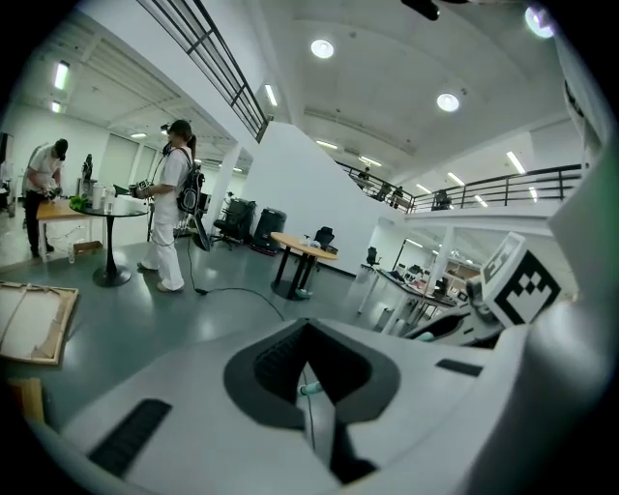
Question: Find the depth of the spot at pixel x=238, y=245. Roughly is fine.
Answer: 316 cm.

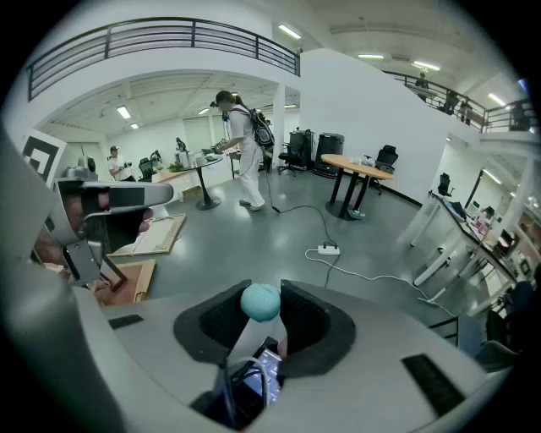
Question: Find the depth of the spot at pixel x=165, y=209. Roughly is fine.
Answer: 190 cm.

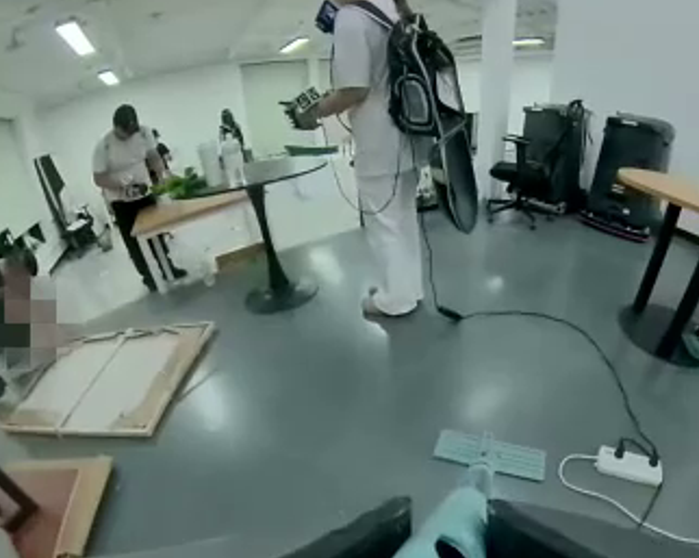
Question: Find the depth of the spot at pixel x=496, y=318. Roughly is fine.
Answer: 146 cm.

